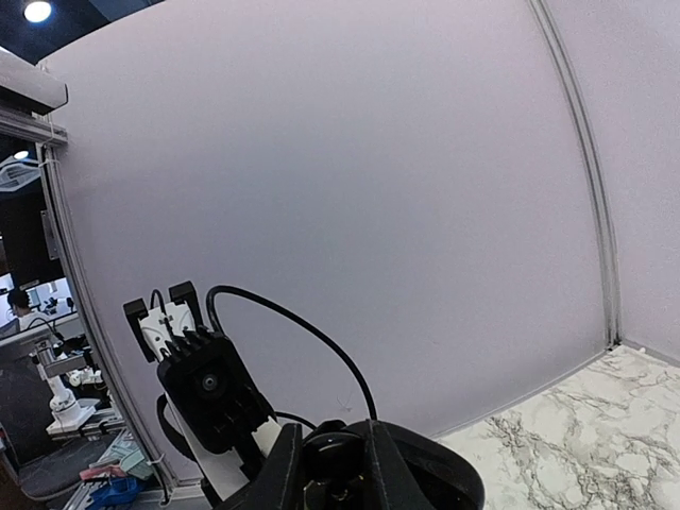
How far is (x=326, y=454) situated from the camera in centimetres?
8.4

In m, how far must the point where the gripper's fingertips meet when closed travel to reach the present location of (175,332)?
0.334

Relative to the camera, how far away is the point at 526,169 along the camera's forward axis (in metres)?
0.624

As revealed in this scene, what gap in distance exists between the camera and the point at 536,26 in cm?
60.0

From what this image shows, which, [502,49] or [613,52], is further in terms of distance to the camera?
[502,49]

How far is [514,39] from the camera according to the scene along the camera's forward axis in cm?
59.9

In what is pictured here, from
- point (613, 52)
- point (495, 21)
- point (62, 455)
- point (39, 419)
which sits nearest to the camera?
point (613, 52)

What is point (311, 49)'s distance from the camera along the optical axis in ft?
1.864

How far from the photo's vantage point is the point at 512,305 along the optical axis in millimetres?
645

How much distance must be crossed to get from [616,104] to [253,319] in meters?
0.788

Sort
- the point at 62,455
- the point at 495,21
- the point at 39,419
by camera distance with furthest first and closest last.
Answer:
the point at 39,419
the point at 62,455
the point at 495,21

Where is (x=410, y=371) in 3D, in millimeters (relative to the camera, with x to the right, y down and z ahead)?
(146, 216, 636)

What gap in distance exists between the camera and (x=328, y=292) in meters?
0.609

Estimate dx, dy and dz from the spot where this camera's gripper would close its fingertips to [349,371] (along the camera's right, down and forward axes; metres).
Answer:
(0.031, 0.158, 0.533)

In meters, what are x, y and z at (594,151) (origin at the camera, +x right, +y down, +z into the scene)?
(0.558, -0.215, 0.616)

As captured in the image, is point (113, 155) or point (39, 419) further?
point (39, 419)

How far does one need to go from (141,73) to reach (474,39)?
24.68 inches

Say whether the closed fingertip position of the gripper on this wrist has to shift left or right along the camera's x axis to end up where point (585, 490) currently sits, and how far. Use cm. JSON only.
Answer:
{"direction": "right", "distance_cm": 33.9}

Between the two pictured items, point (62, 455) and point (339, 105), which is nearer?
point (339, 105)

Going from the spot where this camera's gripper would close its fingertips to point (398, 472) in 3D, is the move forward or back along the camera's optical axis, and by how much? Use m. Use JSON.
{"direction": "back", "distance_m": 0.026}

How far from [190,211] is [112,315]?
24.5 cm

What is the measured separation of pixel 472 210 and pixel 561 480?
470 millimetres

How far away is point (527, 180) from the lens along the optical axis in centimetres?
62.6

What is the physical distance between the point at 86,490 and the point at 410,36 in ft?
3.883

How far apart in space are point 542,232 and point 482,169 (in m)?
0.180

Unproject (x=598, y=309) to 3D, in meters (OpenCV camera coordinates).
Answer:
(0.606, 0.128, 0.670)

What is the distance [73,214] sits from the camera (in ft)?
1.829
